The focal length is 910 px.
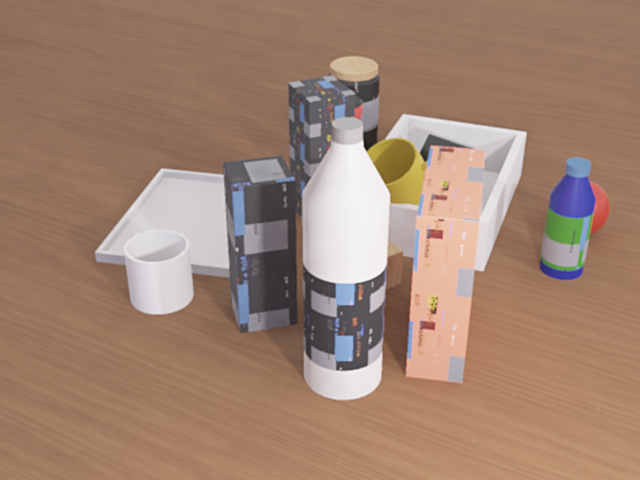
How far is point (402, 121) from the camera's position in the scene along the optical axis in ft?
4.78

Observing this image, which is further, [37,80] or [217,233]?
[37,80]

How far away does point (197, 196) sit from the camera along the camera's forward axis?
4.561 ft

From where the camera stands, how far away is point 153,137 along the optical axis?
1579 millimetres

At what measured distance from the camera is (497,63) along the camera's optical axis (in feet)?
6.21

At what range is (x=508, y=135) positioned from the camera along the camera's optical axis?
1421 millimetres

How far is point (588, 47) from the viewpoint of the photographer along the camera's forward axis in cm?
197.7

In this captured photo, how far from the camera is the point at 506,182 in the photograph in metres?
1.29

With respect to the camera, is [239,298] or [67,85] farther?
[67,85]

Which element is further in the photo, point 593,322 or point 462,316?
point 593,322

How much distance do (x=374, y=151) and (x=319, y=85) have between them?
0.12 meters

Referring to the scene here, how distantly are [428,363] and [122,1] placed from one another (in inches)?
61.66

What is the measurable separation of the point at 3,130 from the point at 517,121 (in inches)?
36.13

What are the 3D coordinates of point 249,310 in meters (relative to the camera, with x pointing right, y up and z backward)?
(-0.085, -0.085, -1.087)

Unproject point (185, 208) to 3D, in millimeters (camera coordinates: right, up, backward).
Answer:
(-202, 47, -1358)

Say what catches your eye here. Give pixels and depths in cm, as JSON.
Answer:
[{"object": "bottle", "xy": [344, 268], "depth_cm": 91.0}, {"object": "box", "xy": [444, 263], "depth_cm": 94.6}]

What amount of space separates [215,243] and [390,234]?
246 millimetres

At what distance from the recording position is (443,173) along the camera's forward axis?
3.290 feet
